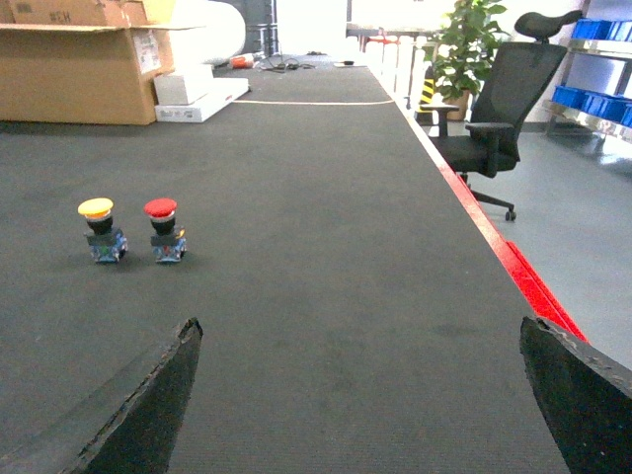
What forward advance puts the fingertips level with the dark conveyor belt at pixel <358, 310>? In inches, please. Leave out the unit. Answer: 10.7
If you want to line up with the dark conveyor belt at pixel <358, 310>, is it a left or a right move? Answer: right
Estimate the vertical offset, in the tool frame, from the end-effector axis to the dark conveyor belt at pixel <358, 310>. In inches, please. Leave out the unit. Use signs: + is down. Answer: 8.4
